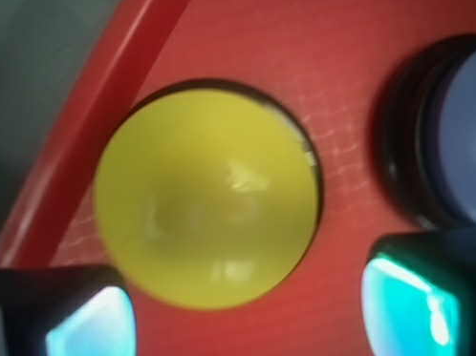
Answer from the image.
The physical width of the yellow button comes out to 7.0 cm.
From the lens, the yellow button is about 9.9 cm away.
